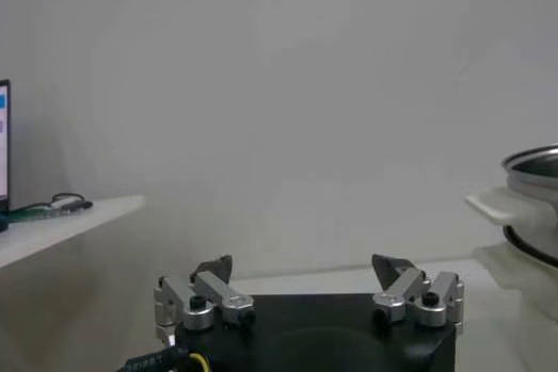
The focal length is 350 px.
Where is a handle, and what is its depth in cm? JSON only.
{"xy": [506, 206], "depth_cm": 30.2}
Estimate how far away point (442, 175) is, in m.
0.64
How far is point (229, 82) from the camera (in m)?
0.67
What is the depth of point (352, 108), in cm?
64.4
